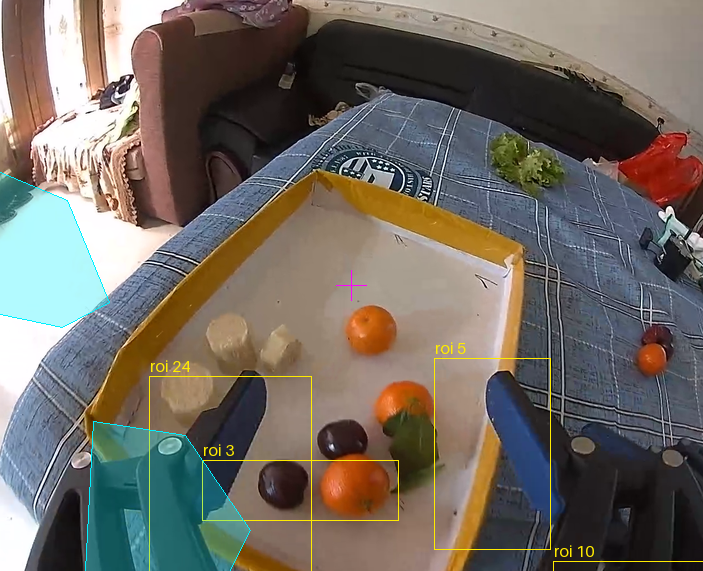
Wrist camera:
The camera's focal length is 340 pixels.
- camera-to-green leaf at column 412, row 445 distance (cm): 17.9
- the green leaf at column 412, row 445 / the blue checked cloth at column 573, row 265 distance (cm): 31.5
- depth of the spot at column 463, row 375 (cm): 24.4
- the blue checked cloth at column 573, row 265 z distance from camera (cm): 35.2
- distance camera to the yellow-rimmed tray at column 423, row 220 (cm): 33.3
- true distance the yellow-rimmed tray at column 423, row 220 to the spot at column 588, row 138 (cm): 139.7
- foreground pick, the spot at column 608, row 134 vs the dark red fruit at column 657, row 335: dark red fruit at column 657, row 335
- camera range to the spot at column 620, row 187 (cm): 53.1
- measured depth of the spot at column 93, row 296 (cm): 113.3
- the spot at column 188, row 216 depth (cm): 140.7
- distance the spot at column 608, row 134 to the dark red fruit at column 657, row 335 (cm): 137.9
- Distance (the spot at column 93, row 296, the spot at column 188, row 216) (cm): 56.5
